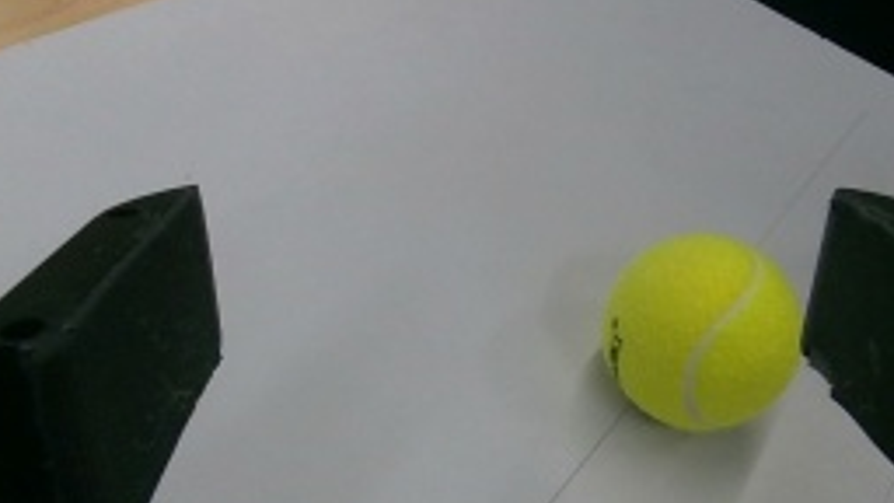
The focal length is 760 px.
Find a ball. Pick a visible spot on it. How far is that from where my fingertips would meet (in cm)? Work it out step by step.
Where the fingertips would meet: pixel (497, 264), depth ≈ 10.8 cm
Ball: pixel (700, 333), depth ≈ 23.3 cm
Forward = object depth - fingertip depth = 23.3 - 10.8 = 12.5 cm
Right of the fingertips ≈ 6.8 cm
Down from the fingertips ≈ 1.6 cm
Distance = √(forward² + right² + down²) = √(12.5² + 6.8² + 1.6²) = 14.3 cm
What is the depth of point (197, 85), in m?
0.344
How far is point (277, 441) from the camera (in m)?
0.239
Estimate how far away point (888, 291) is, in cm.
8.5
